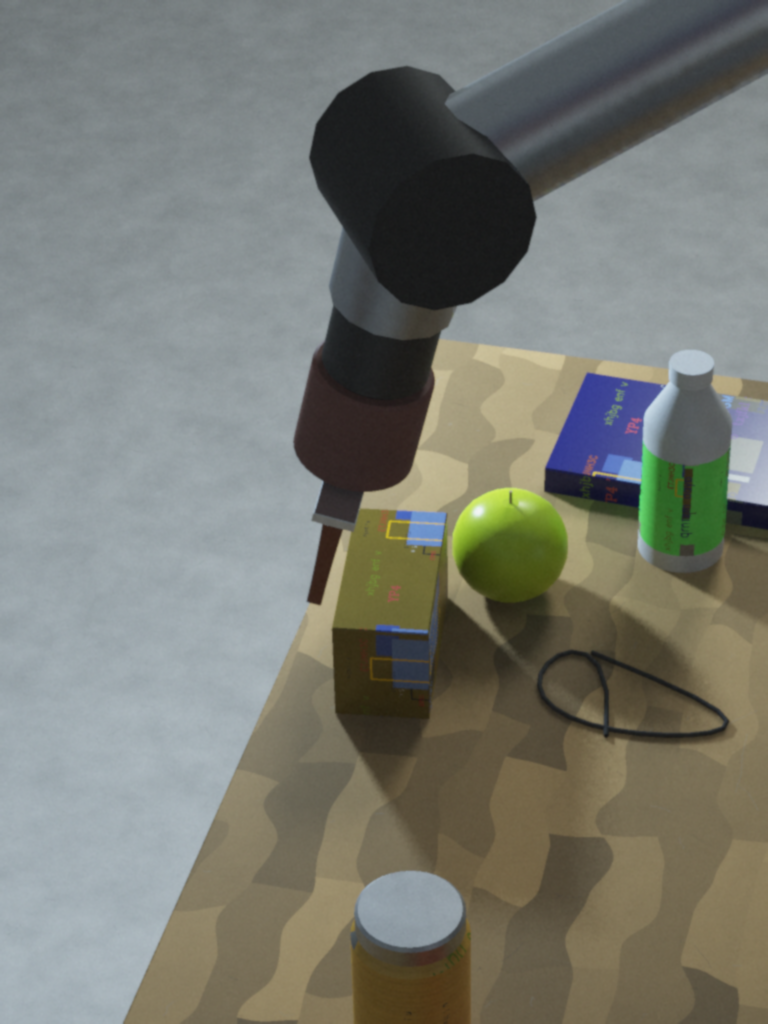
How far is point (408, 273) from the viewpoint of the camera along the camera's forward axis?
1.279m

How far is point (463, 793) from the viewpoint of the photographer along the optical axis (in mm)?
1718

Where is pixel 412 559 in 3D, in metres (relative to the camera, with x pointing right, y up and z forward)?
(0.019, -0.032, 1.790)

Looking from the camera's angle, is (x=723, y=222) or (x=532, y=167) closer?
(x=532, y=167)

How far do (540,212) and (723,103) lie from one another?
45.3 centimetres

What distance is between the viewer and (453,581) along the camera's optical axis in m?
1.889

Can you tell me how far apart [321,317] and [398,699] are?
213.8 centimetres

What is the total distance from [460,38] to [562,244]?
0.675 metres

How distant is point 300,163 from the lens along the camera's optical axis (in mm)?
4212

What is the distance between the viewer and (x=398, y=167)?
125.5cm

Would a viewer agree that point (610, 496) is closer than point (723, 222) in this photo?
Yes

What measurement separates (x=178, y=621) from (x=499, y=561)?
1546 mm

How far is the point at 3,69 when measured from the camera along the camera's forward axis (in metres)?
4.477

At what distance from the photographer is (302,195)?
4.134m

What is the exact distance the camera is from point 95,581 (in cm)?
339.4

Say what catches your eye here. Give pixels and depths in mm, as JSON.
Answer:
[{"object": "box", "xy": [391, 614], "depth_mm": 1745}, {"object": "jar", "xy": [411, 952], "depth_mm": 1430}]

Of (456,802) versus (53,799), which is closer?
(456,802)

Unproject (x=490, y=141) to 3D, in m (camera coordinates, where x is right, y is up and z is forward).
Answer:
(0.051, 0.177, 1.276)
